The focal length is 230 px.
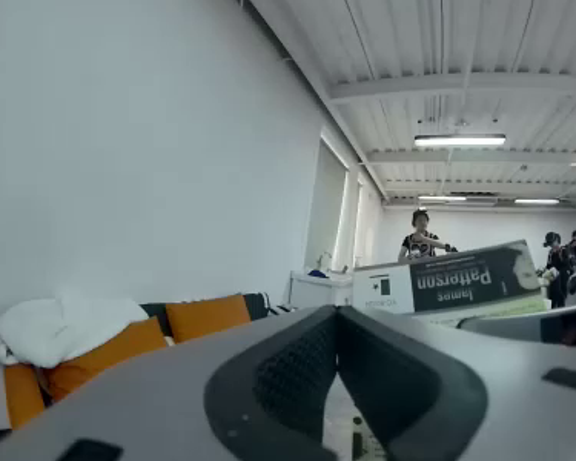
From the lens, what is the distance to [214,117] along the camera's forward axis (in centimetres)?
131.9

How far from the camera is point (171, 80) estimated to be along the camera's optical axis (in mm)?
1034

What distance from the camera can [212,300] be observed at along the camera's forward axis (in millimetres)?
1340

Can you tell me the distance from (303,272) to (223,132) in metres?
1.48

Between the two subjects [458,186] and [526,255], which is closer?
[526,255]

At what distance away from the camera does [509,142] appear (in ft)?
7.70

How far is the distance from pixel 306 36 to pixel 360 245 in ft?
12.46

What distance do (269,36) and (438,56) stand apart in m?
1.54

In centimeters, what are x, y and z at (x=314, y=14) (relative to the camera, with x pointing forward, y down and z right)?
(138.2, -171.8, 14.5)

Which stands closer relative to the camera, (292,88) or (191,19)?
(191,19)

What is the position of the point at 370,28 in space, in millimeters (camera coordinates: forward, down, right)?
(1391, -1656, 632)

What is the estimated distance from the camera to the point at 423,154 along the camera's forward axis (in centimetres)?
329.4

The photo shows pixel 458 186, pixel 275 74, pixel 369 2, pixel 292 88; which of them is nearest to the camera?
pixel 369 2

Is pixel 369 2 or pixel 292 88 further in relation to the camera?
pixel 292 88

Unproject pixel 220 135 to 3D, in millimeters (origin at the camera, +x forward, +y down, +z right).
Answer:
(1384, -582, -440)

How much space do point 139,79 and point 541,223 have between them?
7.29 m

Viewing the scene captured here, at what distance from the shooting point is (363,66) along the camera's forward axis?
6.088 ft

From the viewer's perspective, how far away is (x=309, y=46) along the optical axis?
68.65 inches

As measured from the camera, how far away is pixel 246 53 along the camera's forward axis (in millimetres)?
1424

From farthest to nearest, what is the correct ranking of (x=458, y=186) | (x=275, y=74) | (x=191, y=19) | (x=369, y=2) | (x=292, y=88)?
(x=458, y=186)
(x=292, y=88)
(x=275, y=74)
(x=369, y=2)
(x=191, y=19)

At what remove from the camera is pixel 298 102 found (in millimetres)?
2101

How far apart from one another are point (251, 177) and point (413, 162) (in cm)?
300.2

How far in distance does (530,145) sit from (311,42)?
358.0 cm
